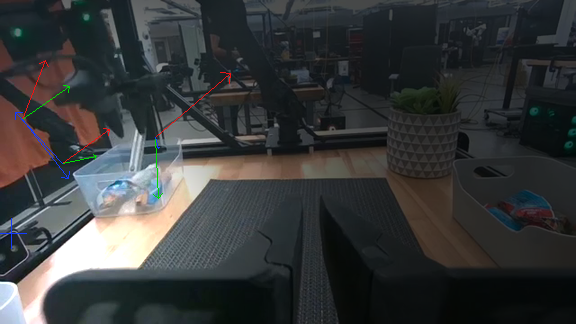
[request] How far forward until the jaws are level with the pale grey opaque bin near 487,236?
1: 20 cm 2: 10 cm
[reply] 1
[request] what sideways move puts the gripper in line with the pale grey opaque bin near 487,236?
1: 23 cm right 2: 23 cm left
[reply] 1
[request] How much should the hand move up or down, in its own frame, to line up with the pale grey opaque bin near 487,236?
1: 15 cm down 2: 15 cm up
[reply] 1
